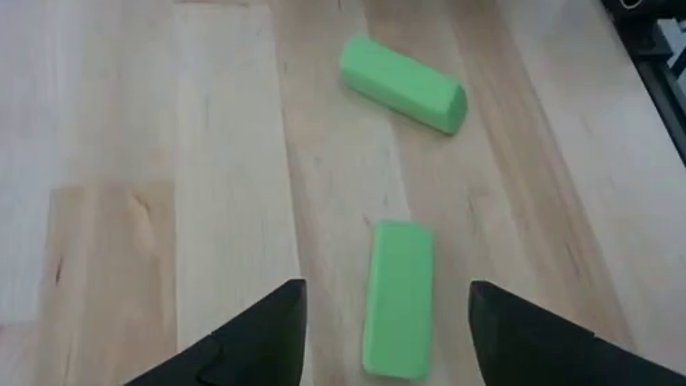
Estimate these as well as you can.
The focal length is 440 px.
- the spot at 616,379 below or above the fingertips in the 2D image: Below.
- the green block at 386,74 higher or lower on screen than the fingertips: Higher.
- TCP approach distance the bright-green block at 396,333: 0.037 meters.
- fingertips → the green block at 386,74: 0.117 meters.
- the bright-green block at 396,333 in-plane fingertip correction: Right: 0.007 meters, down: 0.035 meters.
